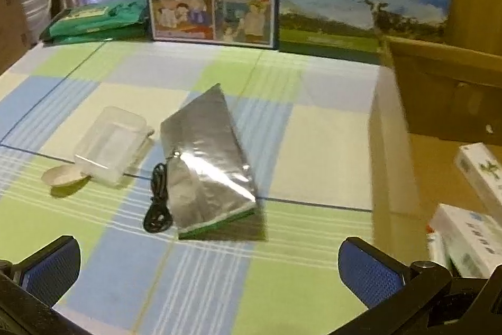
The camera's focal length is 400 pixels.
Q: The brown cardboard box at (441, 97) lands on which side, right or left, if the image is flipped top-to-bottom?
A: right
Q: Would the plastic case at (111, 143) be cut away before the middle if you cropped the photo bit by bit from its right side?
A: no
